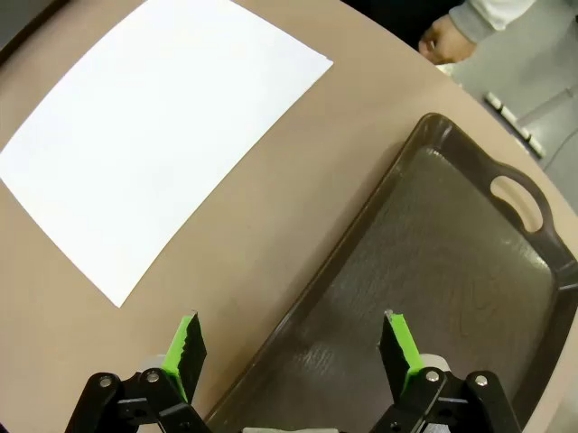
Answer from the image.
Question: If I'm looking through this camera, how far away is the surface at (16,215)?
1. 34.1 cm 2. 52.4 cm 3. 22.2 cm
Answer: 3. 22.2 cm

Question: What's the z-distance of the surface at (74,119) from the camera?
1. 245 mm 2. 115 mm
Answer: 1. 245 mm

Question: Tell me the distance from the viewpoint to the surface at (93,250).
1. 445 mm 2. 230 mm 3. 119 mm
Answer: 2. 230 mm

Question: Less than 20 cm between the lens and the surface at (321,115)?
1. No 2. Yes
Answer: 1. No

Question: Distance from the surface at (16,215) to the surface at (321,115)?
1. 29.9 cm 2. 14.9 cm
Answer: 1. 29.9 cm

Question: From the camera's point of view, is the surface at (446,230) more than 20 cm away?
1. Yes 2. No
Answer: 1. Yes

